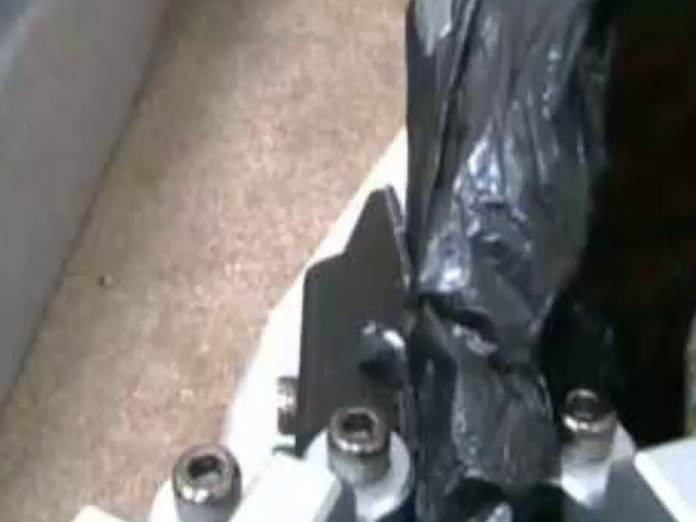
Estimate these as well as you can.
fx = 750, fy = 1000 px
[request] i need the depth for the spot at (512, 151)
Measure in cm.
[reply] 10.6 centimetres
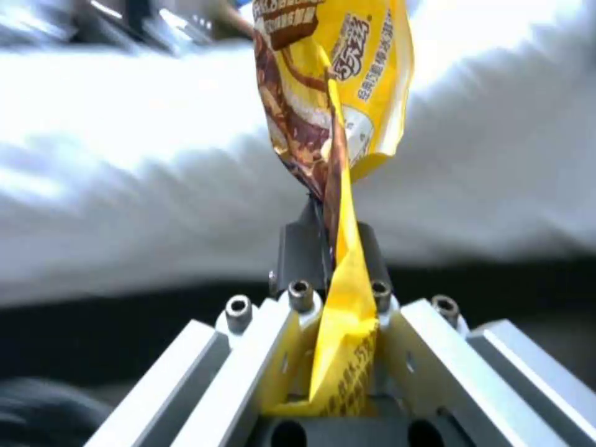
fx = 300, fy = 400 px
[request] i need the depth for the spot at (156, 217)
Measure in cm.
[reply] 31.4 centimetres
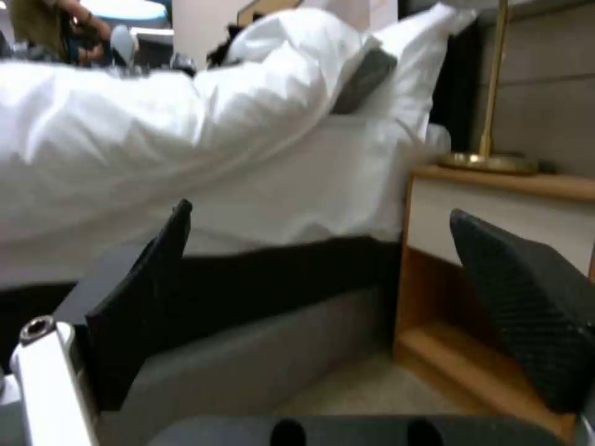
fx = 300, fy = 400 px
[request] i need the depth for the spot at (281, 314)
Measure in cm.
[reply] 65.7 centimetres
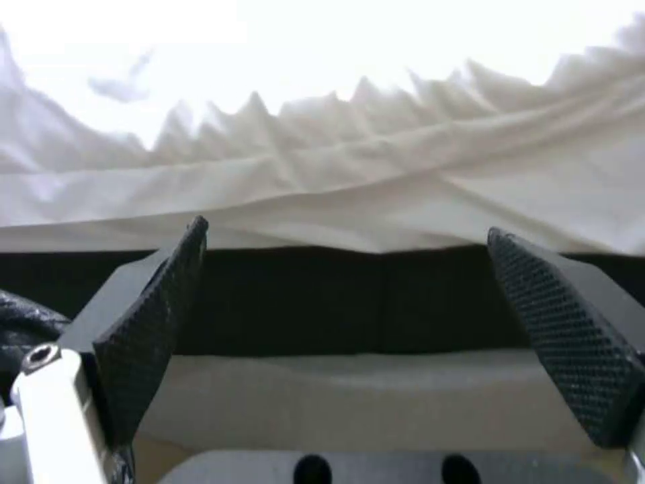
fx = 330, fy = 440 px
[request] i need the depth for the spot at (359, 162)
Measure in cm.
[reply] 36.2 centimetres
